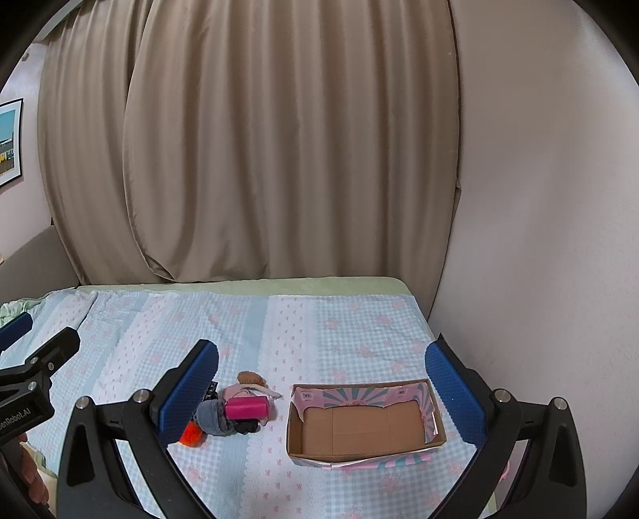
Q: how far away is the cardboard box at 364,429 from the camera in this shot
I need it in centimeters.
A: 48.3 centimeters
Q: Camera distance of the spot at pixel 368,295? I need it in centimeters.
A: 90.5 centimeters
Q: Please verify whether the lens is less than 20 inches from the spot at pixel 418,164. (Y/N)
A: N
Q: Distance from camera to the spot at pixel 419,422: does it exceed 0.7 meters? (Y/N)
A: N
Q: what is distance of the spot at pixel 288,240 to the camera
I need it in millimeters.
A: 1000 millimeters
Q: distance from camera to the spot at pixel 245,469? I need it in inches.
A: 15.7 inches
